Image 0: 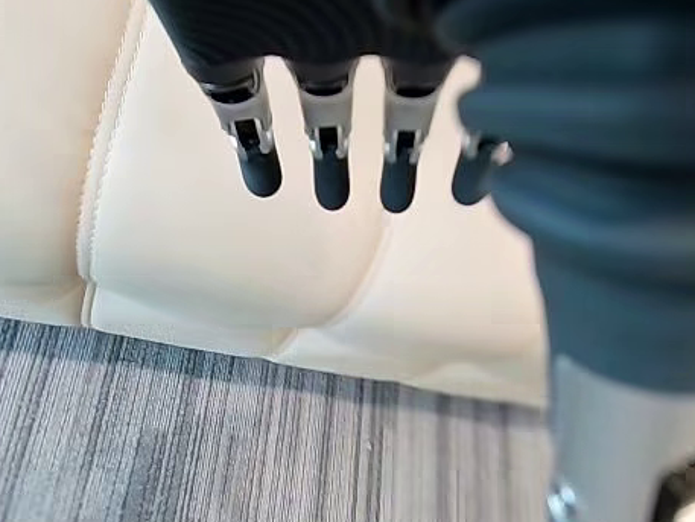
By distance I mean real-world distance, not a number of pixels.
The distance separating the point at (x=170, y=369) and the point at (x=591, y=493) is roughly 58.3 centimetres.
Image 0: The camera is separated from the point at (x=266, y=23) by 8.6 centimetres.
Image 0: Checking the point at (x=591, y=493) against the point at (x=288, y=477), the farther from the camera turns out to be the point at (x=288, y=477).
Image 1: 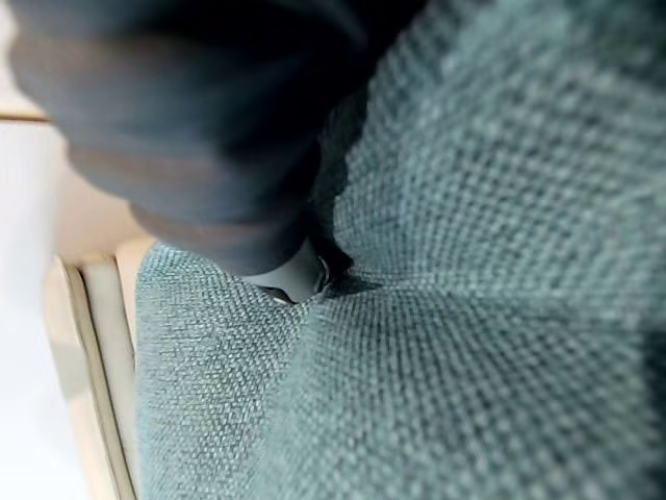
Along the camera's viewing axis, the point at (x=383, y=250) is 8.7 centimetres out.
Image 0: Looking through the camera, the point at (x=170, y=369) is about 59.4 centimetres away.
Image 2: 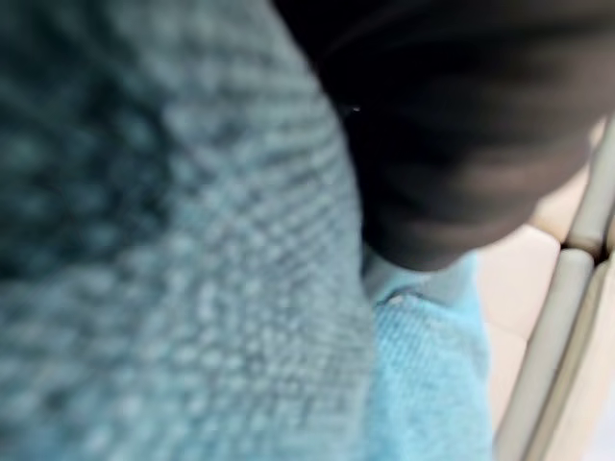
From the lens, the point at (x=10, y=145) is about 3.2 centimetres away.
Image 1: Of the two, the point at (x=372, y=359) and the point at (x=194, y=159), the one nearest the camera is the point at (x=194, y=159).
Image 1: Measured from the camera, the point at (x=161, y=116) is 4.7 centimetres away.
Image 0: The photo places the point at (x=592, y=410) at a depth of 6.7 centimetres.
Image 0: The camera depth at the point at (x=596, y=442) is 6.9 centimetres.
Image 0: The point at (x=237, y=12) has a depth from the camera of 8.3 centimetres.
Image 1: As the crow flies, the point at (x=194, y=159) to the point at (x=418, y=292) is 5.9 centimetres.
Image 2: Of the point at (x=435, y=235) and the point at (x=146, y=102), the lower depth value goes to the point at (x=146, y=102).
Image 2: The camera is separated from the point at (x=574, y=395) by 47.8 centimetres.
